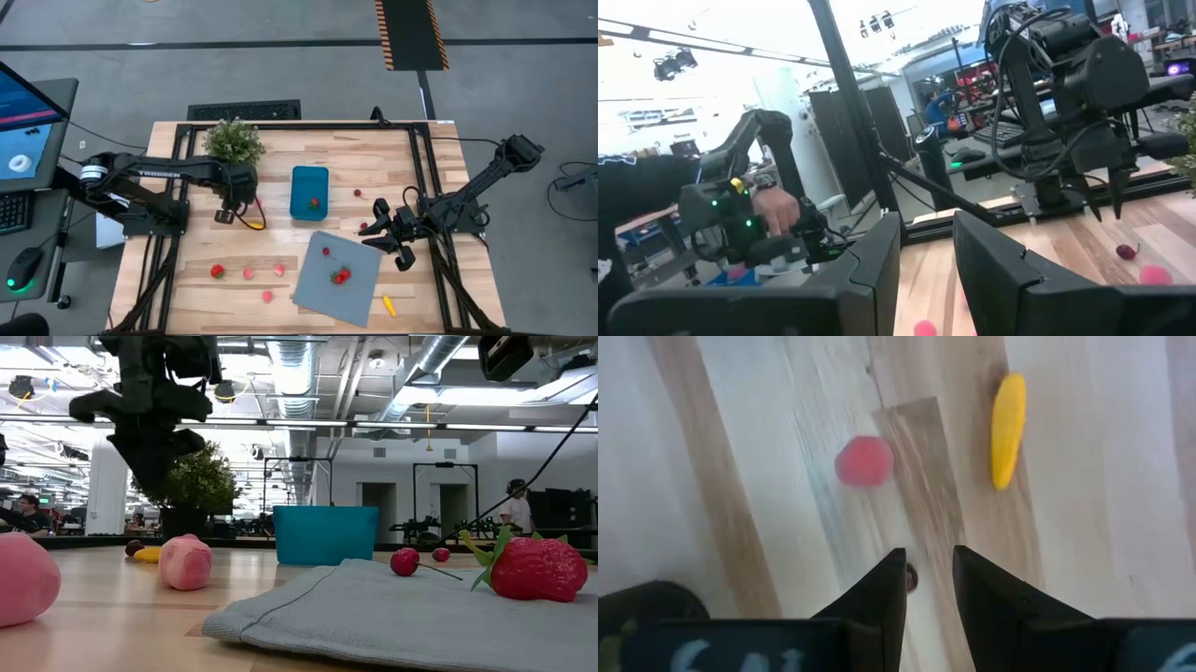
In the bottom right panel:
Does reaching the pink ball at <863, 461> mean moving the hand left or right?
Left
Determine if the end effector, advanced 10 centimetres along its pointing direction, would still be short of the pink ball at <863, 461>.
No
